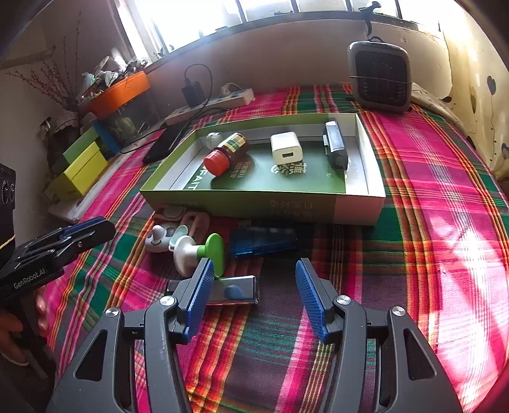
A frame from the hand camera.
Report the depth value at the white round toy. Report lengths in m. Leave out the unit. 0.166
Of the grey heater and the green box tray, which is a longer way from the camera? grey heater
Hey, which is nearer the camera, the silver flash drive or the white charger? silver flash drive
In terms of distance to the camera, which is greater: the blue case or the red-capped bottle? red-capped bottle
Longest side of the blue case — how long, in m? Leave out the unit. 0.052
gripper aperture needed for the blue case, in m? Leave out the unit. 0.022
